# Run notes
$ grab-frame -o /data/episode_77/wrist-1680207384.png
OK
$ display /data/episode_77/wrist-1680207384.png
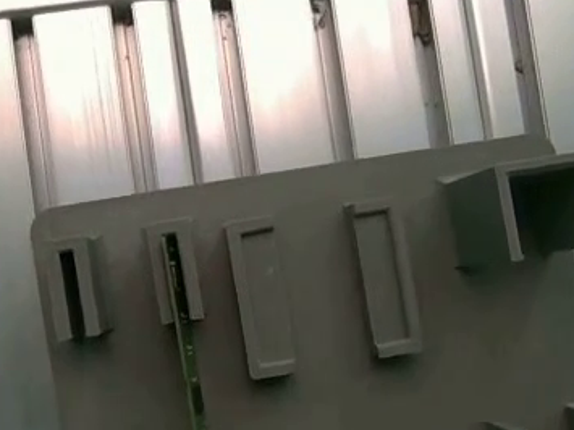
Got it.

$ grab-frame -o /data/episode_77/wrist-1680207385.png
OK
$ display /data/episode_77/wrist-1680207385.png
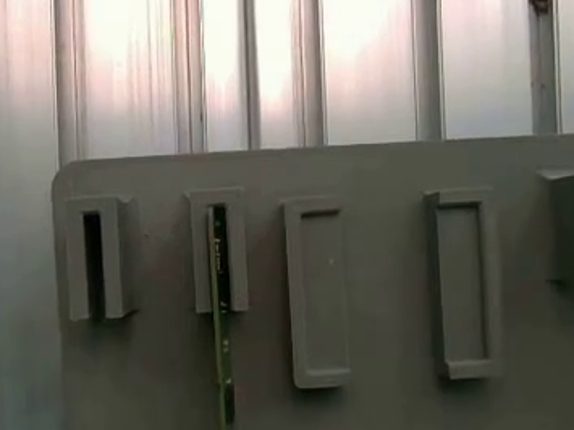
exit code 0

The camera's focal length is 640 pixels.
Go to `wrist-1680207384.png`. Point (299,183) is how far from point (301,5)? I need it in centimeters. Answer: About 7.4 cm
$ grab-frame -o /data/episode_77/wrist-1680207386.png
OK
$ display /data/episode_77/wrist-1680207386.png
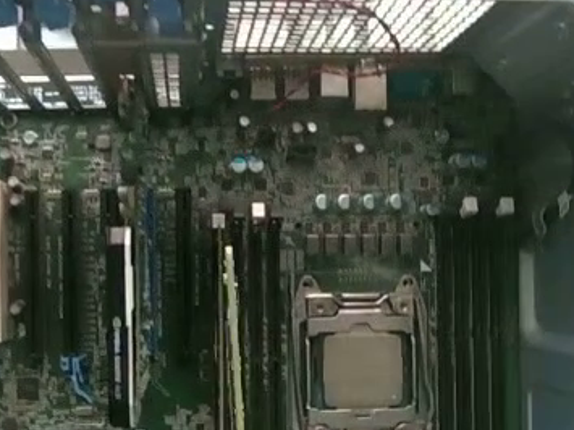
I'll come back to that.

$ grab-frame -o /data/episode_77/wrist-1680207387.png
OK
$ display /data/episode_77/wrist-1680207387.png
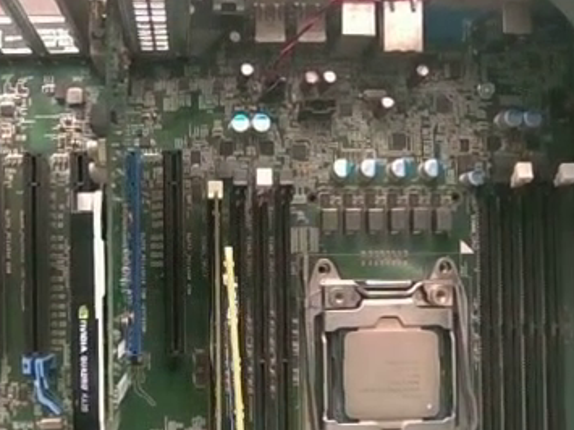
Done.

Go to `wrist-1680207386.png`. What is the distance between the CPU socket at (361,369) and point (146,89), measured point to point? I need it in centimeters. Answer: About 18.6 cm
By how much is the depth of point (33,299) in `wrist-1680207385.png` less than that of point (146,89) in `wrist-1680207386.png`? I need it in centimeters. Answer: 10.8 cm
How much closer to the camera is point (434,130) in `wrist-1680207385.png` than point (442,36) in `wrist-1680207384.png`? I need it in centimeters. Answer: 4.9 cm
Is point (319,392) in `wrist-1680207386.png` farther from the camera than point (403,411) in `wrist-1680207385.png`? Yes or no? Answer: Yes
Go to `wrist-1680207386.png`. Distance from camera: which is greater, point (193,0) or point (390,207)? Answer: Point (390,207)
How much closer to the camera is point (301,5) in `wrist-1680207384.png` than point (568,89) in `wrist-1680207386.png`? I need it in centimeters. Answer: 4.8 cm
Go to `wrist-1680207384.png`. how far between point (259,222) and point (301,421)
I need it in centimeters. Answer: About 7.7 cm
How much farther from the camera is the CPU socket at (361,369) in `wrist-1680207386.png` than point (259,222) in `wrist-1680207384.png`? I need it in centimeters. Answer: 11.7 cm
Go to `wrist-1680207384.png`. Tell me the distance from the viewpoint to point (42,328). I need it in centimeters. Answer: About 23.5 cm
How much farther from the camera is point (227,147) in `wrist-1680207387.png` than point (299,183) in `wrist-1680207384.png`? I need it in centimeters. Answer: 4.3 cm
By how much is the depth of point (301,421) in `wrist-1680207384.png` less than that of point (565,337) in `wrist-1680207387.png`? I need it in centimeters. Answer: 7.0 cm
